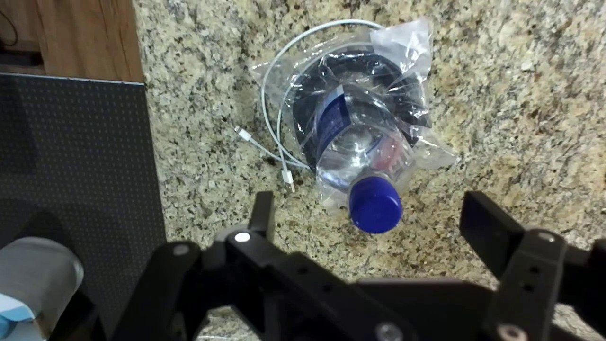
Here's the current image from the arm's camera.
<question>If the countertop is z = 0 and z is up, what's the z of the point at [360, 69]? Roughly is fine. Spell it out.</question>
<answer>twenty-eight millimetres</answer>
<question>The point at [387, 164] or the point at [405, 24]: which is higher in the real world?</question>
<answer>the point at [387, 164]</answer>
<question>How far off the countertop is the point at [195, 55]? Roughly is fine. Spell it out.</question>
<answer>zero millimetres</answer>
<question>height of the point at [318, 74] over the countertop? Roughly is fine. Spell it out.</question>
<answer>thirty-one millimetres</answer>
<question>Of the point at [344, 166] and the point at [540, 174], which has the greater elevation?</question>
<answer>the point at [344, 166]</answer>
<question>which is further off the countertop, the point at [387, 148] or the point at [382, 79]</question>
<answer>the point at [387, 148]</answer>
